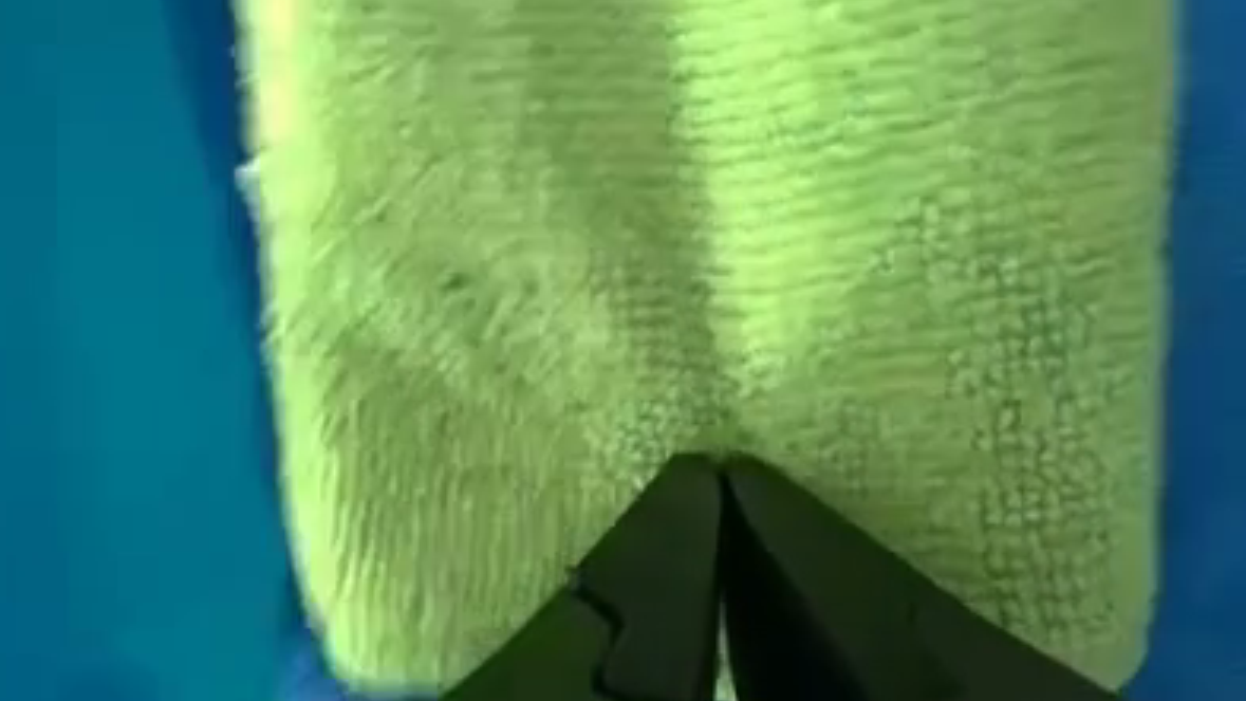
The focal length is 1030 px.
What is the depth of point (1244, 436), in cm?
11.9
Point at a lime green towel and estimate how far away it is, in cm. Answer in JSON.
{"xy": [711, 157], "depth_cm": 10.8}
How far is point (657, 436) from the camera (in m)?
0.111
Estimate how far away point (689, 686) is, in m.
0.061
